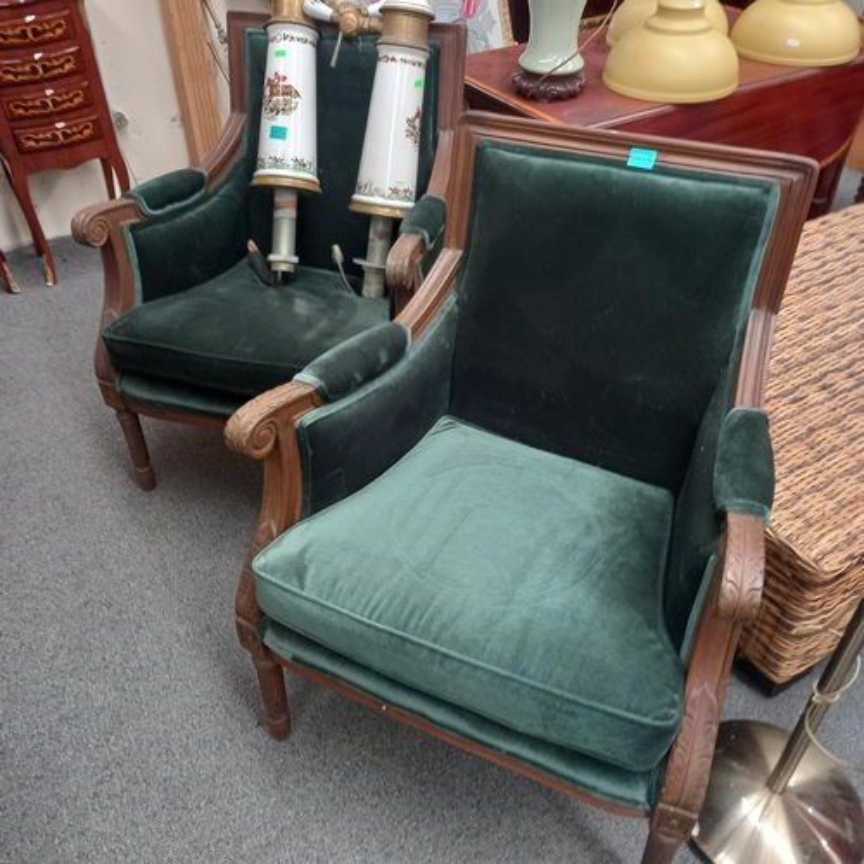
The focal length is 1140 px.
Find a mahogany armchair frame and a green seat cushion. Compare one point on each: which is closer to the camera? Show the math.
Mahogany armchair frame: pixel (218, 168), depth ≈ 214.0 cm
Green seat cushion: pixel (496, 590), depth ≈ 142.3 cm
Depths: 142.3 < 214.0
Closer: green seat cushion
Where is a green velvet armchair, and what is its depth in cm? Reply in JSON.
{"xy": [211, 223], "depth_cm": 210.7}
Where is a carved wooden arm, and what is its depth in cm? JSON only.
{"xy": [711, 669], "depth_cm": 132.0}
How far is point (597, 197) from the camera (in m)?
1.56
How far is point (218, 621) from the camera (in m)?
1.93
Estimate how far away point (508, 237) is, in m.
1.63
